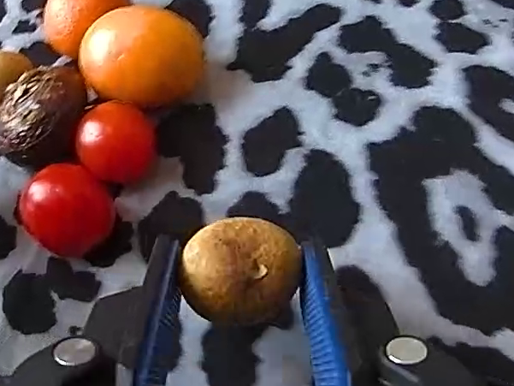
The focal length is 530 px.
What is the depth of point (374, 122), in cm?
17.6
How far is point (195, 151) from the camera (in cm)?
18.2
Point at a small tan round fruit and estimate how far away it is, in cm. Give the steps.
Position in the image: (239, 270)
Edge pixels: (239, 217), (239, 324)
Apparent size = 324 - 217 = 107 px
Actual size ~ 2.4 cm
Depth = focal length * actual size / apparent size = 530 * 2.4 / 107 = 11.9 cm
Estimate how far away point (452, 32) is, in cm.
19.7
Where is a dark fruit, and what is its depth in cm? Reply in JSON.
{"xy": [38, 111], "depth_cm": 16.8}
